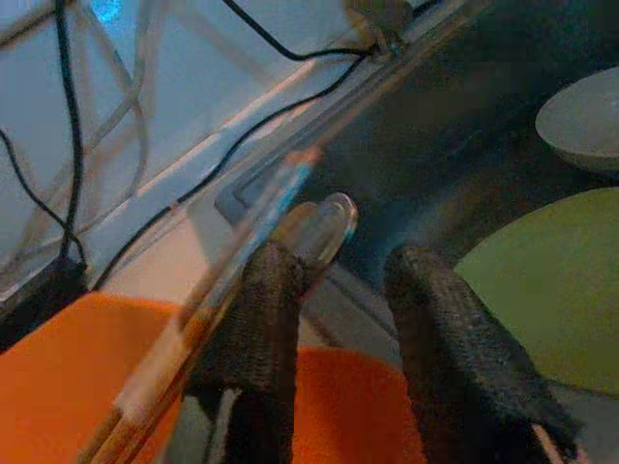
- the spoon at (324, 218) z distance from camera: 0.113 meters
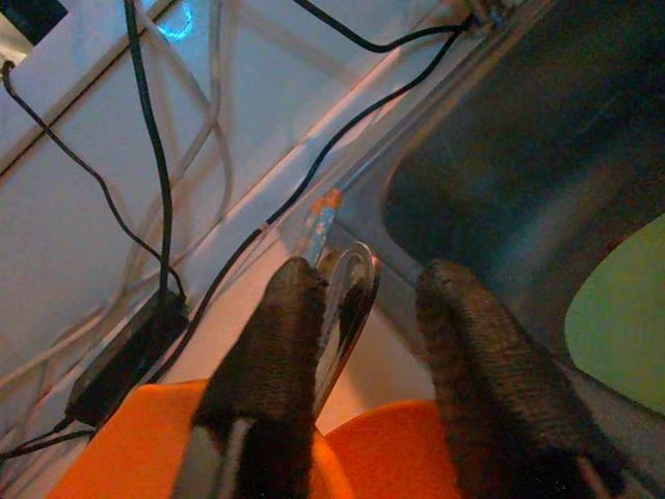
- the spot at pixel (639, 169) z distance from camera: 0.372 meters
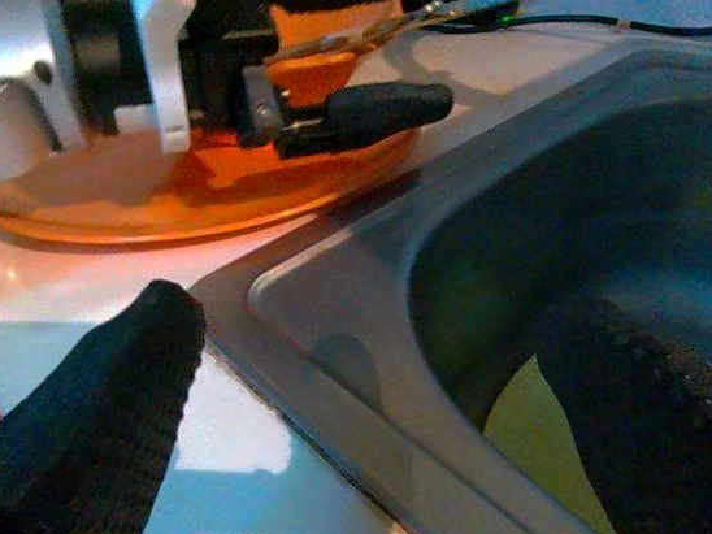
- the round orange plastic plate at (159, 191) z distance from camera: 0.268 meters
